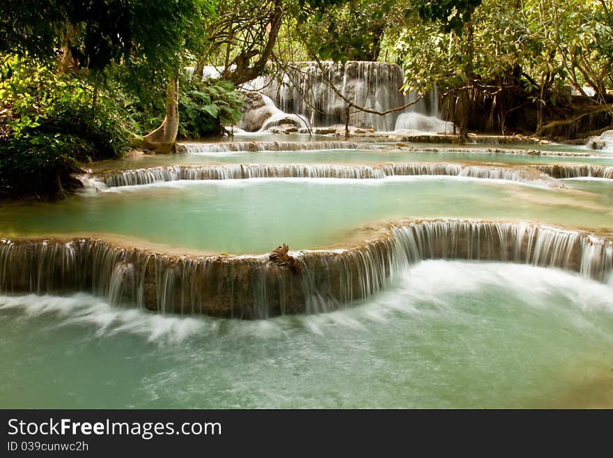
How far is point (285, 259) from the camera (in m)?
5.09
